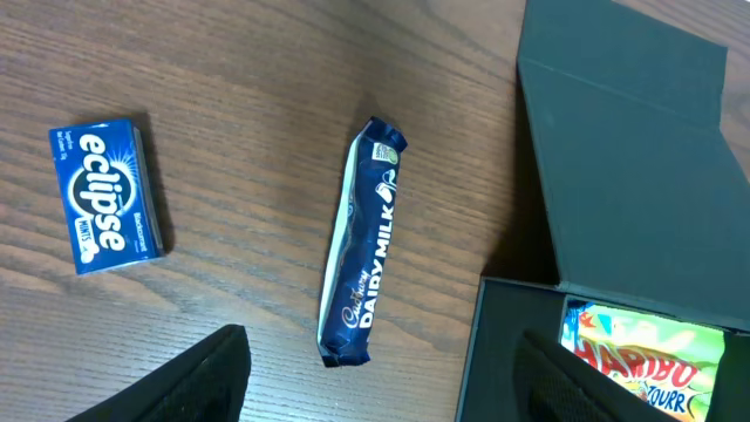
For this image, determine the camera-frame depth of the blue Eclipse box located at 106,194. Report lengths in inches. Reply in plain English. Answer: The distance from the camera to the blue Eclipse box located at 106,194 is 7.7 inches.
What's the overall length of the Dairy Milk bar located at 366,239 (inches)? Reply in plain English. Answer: The real-world length of the Dairy Milk bar located at 366,239 comes to approximately 5.8 inches.
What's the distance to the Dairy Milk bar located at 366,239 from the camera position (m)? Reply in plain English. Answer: From the lens, the Dairy Milk bar located at 366,239 is about 0.223 meters away.
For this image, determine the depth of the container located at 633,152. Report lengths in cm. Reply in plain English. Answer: The container located at 633,152 has a depth from the camera of 26.7 centimeters.
